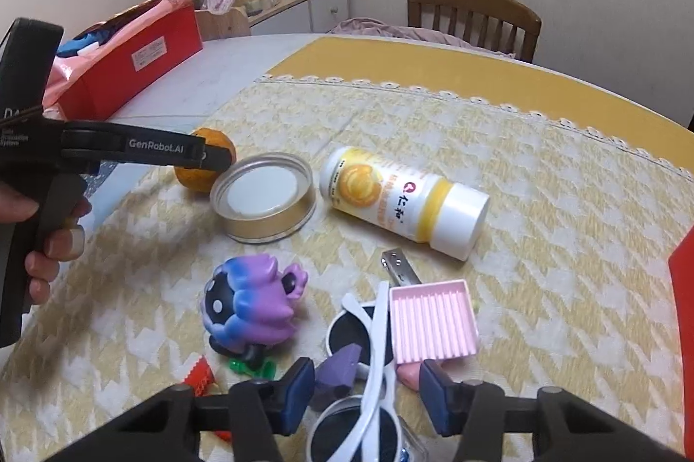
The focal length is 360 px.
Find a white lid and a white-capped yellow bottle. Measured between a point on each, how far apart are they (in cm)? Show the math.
White lid: pixel (462, 212), depth ≈ 20.0 cm
White-capped yellow bottle: pixel (414, 204), depth ≈ 21.0 cm
Offset in the image plane ≈ 2.8 cm
Depth offset = 21.0 - 20.0 = 1.0 cm
Straight-line distance = √(offset in the image plane² + depth offset²) = √(2.8² + 1.0²) = 3.0 cm
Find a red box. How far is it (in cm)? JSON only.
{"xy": [91, 85], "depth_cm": 36.2}
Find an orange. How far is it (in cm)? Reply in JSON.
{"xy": [195, 179], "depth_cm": 25.8}
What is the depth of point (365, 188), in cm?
21.9
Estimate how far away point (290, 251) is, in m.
0.24
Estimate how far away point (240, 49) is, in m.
0.52
